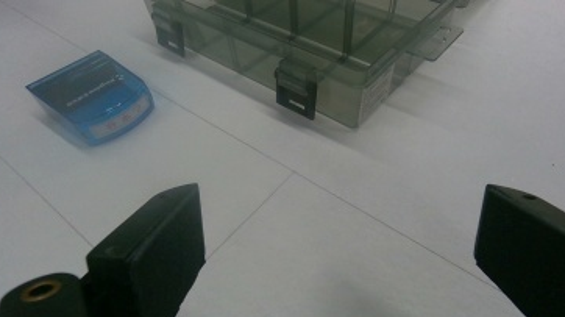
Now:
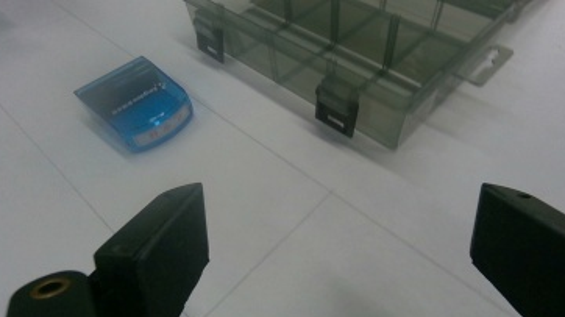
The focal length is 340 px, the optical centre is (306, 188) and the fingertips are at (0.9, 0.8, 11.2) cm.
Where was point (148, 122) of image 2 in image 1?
[105, 112]
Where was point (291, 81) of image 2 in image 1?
[252, 71]
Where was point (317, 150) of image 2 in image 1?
[279, 133]
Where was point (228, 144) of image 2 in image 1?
[190, 133]
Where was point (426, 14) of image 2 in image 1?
[383, 6]
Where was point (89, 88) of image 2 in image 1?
[42, 82]
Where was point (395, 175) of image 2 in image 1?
[358, 153]
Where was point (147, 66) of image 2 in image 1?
[104, 59]
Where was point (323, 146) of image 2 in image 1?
[285, 129]
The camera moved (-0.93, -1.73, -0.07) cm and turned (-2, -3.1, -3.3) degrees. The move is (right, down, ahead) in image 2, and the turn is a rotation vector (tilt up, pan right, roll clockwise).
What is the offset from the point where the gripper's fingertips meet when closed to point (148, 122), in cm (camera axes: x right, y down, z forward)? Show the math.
Match in image 1: (105, 112)
Lens distortion: small
Without the rotation = (105, 112) rotated by (2, 3.1, 3.3) degrees = (132, 91)
Shift in y = 91 - 122 = -31 px
Pixels from centre = 91 - 188 = -97 px
Depth = (focal length · move down - pixels from centre · move ahead) / shift = (340 · (-1.73) - (-97) · (-0.07)) / (-31) = (-588.2 - 6.79) / (-31) = -594.99 / (-31) = 19.2 cm
Right of the camera = (x - centre x) · depth / focal length = (148 - 306) · 19.2 / 340 = -8.9 cm
Down from the camera = (y - centre y) · depth / focal length = (122 - 188) · 19.2 / 340 = -3.7 cm
Offset = (right, down, depth) - fingertips = (-8.9, -3.7, 19.2) - (0.9, 0.8, 11.2) = (-9.8, -4.5, 8.0) cm
Between the fingers? no
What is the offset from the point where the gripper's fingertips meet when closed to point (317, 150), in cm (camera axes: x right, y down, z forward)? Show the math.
Match in image 1: (279, 133)
Lens distortion: small
Without the rotation = (279, 133) rotated by (2, 3.1, 3.3) degrees = (301, 120)
Shift in y = 120 - 150 = -30 px
Pixels from centre = 120 - 188 = -68 px
Depth = (focal length · move down - pixels from centre · move ahead) / shift = (340 · (-1.73) - (-68) · (-0.07)) / (-30) = (-588.2 - 4.76) / (-30) = -592.96 / (-30) = 19.8 cm
Right of the camera = (x - centre x) · depth / focal length = (317 - 306) · 19.8 / 340 = 0.6 cm
Down from the camera = (y - centre y) · depth / focal length = (150 - 188) · 19.8 / 340 = -2.2 cm
Offset = (right, down, depth) - fingertips = (0.6, -2.2, 19.8) - (0.9, 0.8, 11.2) = (-0.3, -3.0, 8.6) cm
Between the fingers? no
